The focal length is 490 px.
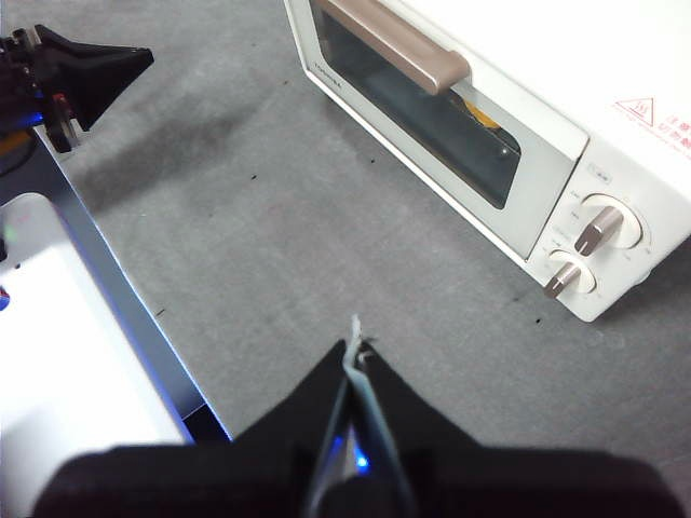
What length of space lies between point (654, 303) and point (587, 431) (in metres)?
0.12

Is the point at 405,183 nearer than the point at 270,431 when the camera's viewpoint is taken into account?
No

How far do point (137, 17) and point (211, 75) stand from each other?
0.15m

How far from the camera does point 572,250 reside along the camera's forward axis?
0.32 metres

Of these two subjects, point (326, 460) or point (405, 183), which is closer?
point (326, 460)

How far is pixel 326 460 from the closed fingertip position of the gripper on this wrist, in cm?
5.0

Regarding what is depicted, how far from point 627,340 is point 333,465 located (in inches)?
14.58

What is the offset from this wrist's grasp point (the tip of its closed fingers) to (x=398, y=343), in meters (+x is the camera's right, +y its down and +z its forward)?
(0.038, 0.046, 0.273)

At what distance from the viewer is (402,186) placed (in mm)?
468

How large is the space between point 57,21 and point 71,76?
0.30 metres

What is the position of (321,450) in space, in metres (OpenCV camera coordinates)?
(-0.005, 0.031, 0.078)

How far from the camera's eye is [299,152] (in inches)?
19.51

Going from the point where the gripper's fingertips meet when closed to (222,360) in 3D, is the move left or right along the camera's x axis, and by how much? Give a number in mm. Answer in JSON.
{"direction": "left", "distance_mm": 112}

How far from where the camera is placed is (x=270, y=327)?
0.42 meters

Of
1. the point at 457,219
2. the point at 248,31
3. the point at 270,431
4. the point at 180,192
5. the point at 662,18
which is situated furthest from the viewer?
the point at 248,31

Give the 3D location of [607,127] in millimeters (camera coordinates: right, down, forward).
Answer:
(122, -63, 237)

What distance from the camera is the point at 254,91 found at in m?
0.53

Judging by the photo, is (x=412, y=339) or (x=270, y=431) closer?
(x=270, y=431)

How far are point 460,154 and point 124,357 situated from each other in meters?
0.33

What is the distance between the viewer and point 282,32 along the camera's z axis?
564mm

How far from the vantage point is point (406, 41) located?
0.29 m

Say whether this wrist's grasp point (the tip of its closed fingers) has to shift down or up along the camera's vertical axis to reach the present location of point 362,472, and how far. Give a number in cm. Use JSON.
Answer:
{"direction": "down", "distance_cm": 2.0}

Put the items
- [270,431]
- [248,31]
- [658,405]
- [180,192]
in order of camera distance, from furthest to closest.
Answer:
[248,31]
[180,192]
[658,405]
[270,431]

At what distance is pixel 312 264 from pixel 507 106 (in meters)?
0.23

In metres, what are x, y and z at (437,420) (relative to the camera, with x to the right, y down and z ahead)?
(0.015, 0.029, 0.088)

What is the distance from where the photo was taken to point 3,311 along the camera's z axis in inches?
17.68

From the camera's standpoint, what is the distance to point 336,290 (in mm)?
432
